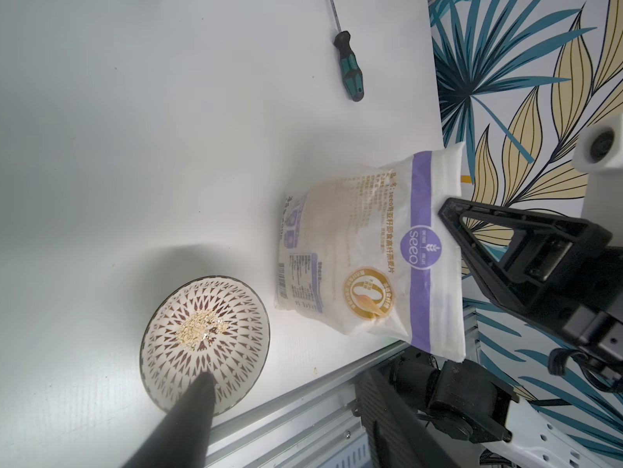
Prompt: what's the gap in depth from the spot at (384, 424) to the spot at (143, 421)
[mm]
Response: 157

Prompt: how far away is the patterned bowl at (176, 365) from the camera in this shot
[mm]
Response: 239

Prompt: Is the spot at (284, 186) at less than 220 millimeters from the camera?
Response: no

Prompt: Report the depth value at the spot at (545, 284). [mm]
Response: 178

